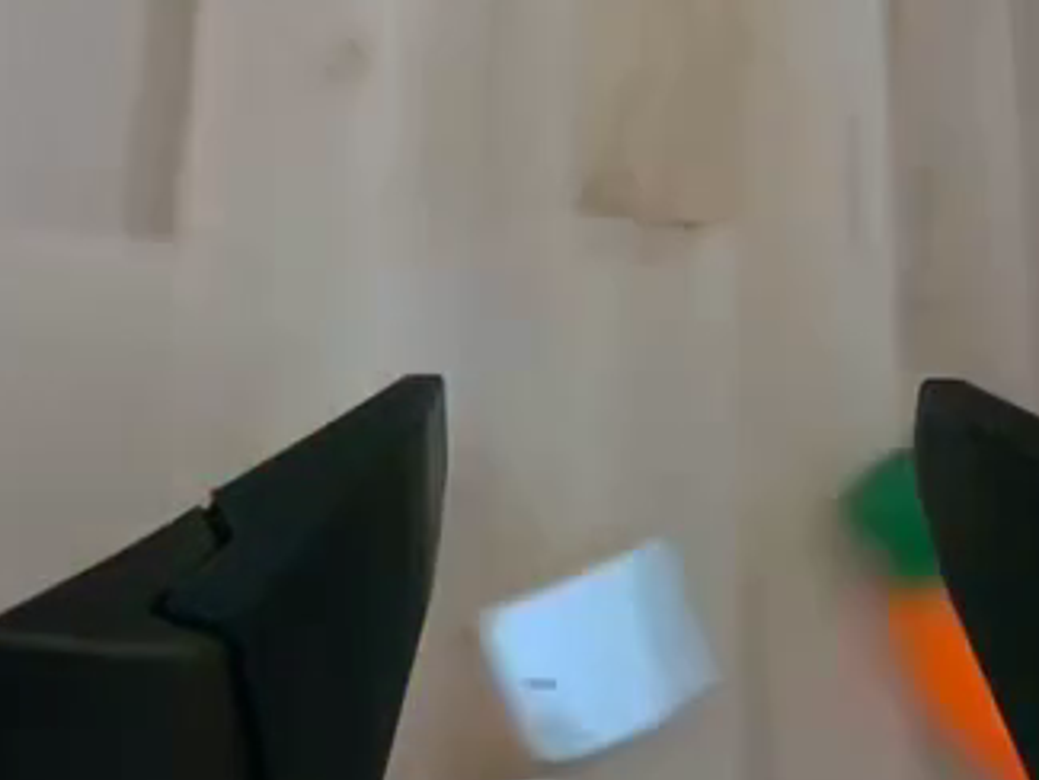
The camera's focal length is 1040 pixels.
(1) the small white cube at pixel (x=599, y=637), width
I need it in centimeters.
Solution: Approx. 5.6 centimeters
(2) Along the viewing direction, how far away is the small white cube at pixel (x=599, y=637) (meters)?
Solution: Approx. 0.270 meters
